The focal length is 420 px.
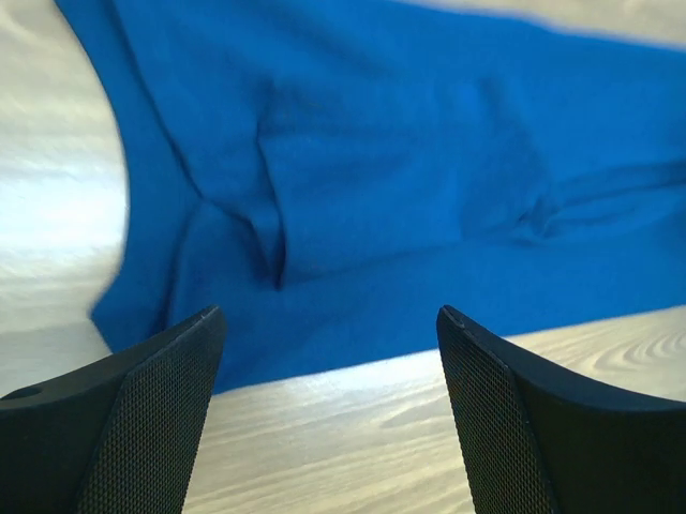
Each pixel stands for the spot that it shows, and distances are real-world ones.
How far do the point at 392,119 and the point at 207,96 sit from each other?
97 mm

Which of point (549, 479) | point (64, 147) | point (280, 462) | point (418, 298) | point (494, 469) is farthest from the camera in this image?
point (418, 298)

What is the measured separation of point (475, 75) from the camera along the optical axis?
0.252 m

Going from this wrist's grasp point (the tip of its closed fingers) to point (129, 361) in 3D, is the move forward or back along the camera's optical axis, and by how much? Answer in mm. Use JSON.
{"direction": "back", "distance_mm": 57}

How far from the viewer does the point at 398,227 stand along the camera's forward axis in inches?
8.60

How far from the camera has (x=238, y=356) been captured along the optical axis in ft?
0.676

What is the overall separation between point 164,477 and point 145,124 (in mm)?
151

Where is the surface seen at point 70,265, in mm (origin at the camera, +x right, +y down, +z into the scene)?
(-120, 1, 181)

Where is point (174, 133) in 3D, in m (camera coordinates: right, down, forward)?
(-0.078, -0.059, 0.189)

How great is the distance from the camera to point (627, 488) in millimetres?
54

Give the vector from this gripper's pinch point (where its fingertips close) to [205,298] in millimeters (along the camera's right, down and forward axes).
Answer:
(-60, -2, 47)

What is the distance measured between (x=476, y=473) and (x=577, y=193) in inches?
10.01

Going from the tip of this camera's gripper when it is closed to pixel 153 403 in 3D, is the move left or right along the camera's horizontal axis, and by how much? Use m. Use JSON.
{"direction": "left", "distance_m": 0.038}

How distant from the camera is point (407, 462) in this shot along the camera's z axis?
25.7 centimetres

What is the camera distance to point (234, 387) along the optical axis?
0.208 m

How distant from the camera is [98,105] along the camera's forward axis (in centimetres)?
18.3

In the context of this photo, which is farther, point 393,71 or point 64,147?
point 393,71

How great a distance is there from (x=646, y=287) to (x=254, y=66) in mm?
345

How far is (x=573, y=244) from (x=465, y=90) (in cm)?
14.1

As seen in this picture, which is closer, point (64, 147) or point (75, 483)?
point (75, 483)

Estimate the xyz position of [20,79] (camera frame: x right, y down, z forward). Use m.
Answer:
(-0.134, -0.075, 0.172)

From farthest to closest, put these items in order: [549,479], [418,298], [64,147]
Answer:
1. [418,298]
2. [64,147]
3. [549,479]

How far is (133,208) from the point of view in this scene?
0.618 ft

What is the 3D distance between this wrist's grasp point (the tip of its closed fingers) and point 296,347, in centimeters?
7.7

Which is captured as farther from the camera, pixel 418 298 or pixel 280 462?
pixel 418 298

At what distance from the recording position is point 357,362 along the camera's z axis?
0.777 feet

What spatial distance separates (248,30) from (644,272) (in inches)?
13.61
